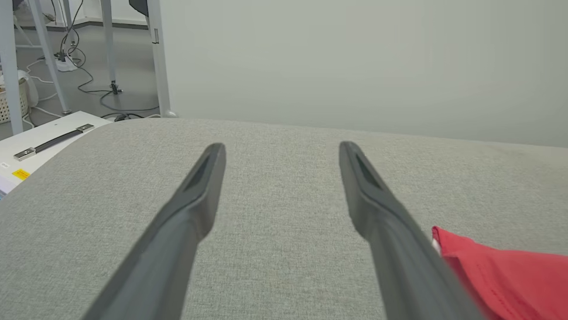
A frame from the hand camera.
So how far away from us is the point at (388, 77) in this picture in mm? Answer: 611 millimetres
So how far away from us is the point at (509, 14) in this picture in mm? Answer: 526 millimetres
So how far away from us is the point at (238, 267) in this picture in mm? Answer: 236 millimetres
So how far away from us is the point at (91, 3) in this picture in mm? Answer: 2044 millimetres
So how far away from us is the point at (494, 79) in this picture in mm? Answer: 599 millimetres
